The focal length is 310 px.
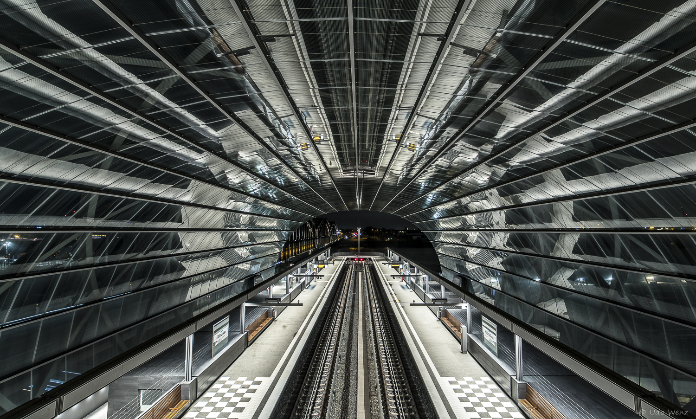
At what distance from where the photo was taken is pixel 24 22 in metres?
6.45

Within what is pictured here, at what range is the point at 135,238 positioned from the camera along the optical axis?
2031 cm

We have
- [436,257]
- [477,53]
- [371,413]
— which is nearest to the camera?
[477,53]

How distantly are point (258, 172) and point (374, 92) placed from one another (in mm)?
13120

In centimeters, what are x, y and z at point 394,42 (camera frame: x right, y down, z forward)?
(143, -514, 947)

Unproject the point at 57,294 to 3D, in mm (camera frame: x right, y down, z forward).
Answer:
(-14571, 4286, 15398)

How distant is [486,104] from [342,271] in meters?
45.7

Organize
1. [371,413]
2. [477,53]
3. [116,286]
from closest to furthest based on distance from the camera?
[477,53]
[371,413]
[116,286]

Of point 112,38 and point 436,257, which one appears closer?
point 112,38

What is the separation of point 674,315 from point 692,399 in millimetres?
3856

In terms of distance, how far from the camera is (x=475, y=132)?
1500 centimetres

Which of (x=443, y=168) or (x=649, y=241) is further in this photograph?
(x=443, y=168)

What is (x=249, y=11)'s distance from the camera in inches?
308

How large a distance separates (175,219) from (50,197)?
9.68m

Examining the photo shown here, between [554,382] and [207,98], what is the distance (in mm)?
18835

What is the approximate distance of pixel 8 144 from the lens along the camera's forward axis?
32.1 feet

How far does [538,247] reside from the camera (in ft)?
79.6

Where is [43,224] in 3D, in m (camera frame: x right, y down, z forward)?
(-13.64, 0.67, 13.76)

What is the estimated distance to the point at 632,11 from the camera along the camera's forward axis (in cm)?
648

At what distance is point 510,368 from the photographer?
1404 centimetres

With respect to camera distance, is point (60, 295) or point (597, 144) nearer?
point (597, 144)

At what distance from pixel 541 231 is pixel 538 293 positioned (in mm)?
5144

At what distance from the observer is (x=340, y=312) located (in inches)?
1075
